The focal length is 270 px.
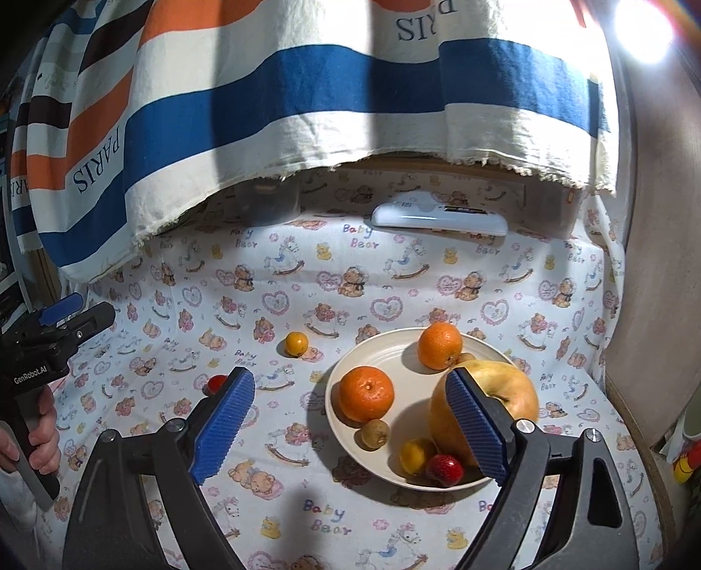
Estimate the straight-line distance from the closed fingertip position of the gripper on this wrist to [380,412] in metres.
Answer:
0.099

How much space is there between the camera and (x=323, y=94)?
0.544 feet

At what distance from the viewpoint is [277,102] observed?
16.6 centimetres

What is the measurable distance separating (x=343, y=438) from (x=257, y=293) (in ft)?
0.657

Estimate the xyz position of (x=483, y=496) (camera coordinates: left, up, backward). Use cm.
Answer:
(-10.3, -15.5, -14.5)

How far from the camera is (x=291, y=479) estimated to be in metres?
0.173

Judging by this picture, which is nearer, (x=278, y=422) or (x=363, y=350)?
(x=278, y=422)

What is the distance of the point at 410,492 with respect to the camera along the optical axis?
0.526 ft

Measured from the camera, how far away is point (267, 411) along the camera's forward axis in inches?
9.25

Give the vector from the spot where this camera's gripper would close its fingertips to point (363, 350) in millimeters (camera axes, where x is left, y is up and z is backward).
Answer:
(-13, -23, -155)

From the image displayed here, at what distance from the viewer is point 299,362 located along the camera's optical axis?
30.0cm

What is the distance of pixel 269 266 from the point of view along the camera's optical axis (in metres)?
0.291

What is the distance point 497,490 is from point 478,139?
28.1 centimetres

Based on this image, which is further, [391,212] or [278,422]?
[391,212]

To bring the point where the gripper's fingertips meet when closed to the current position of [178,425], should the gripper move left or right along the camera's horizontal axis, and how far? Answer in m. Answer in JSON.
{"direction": "left", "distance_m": 0.054}

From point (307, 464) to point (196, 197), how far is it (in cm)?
24.8

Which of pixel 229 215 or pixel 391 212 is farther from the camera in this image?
pixel 229 215

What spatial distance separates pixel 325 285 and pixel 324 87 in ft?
0.665

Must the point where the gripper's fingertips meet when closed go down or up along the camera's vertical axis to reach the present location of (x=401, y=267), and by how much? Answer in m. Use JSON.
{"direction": "up", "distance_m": 0.065}

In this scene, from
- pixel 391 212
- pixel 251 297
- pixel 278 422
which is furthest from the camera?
pixel 251 297

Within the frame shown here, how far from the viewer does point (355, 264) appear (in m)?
0.280

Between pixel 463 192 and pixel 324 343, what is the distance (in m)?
0.282

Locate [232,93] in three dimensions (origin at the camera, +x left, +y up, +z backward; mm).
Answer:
(110, 188, -180)

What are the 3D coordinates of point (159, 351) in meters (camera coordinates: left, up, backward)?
(0.269, -0.080, -0.304)

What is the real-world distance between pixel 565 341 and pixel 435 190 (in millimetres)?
270

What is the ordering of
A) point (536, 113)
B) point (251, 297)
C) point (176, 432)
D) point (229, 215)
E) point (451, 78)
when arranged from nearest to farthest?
point (176, 432) → point (536, 113) → point (451, 78) → point (251, 297) → point (229, 215)

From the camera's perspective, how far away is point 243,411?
0.303 ft
